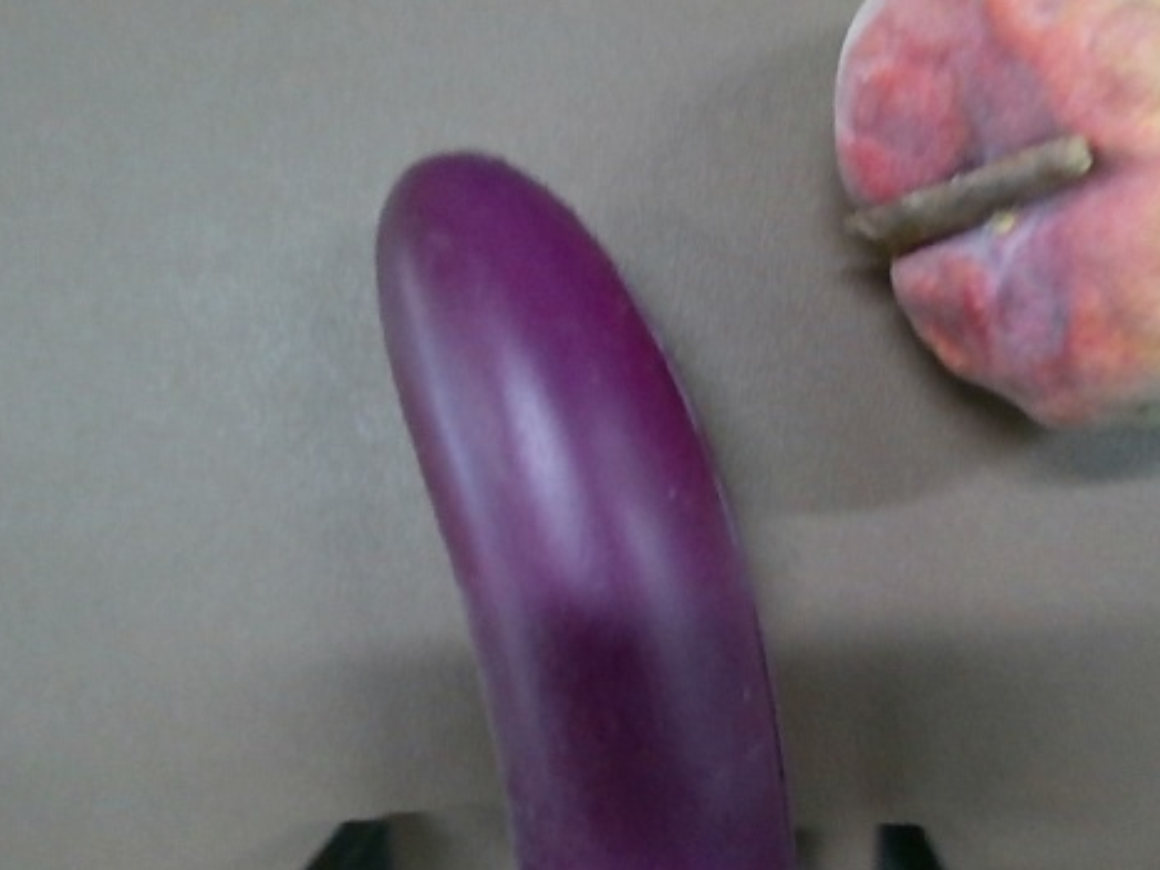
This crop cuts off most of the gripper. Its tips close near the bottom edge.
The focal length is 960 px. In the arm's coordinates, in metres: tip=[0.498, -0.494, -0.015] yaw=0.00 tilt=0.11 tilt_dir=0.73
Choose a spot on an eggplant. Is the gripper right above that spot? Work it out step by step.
Eggplant: pixel (603, 655)
Spot straight below the gripper: (633, 857)
Error right in the image ≈ -0.003 m
Error up in the image ≈ 0.043 m
Image right, in the arm's axes = (cos(yaw), sin(yaw)) = (cos(0.00), sin(0.00)) = (1.000, 0.000)
Image up, in the arm's axes = (-sin(yaw), cos(yaw)) = (0.000, 1.000)
Move = error right * image right + error up * image up = -0.003 * (1.000, 0.000) + 0.043 * (0.000, 1.000) = (-0.003, 0.043) m
Target = tip + move = (0.498, -0.494) + (-0.003, 0.043) = (0.495, -0.451) m
Length of the move = sqrt((-0.003)^2 + 0.043^2) = 0.043 m
Lined up (within 0.02 m)? 0.043 >= 0.02, so no
